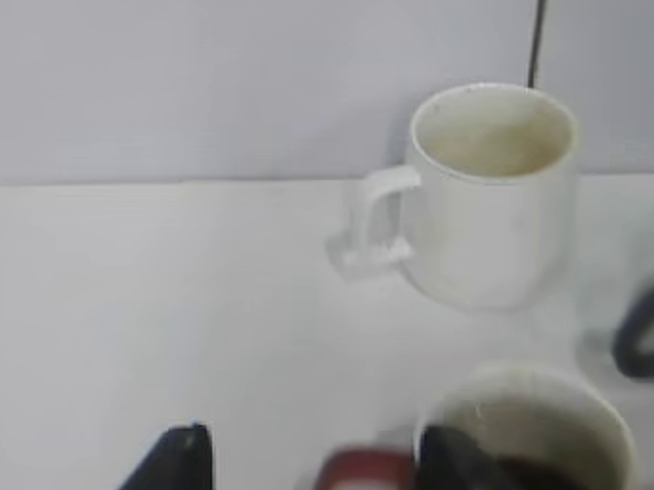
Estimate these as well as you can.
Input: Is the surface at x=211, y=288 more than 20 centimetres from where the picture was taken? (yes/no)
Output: Yes.
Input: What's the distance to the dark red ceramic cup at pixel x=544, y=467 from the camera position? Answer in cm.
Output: Looks like 36.9 centimetres.
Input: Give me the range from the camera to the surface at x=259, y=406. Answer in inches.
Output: Looks like 17.3 inches.
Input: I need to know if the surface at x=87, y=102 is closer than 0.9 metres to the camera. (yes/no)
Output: Yes.
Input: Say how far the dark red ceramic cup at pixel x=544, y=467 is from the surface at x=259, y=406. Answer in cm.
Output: roughly 13.6 centimetres
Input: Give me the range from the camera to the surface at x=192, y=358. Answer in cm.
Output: Its depth is about 46.0 centimetres.
